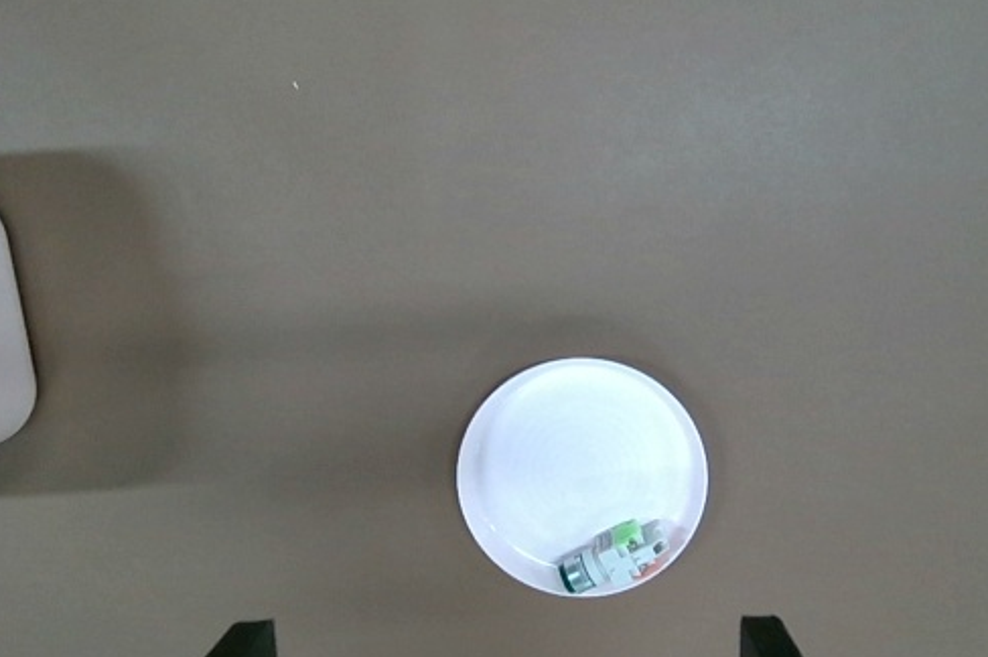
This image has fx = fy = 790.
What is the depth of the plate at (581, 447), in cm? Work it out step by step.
Physical size ≈ 18.5 cm
Opposite edges: (457, 477), (707, 477)
Size in the image = 707 - 457 = 250 px
Depth = focal length · physical size / size in the image = 790 · 18.5 / 250 = 58.5 cm
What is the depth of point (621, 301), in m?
0.57
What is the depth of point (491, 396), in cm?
57.2
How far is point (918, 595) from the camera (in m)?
0.60
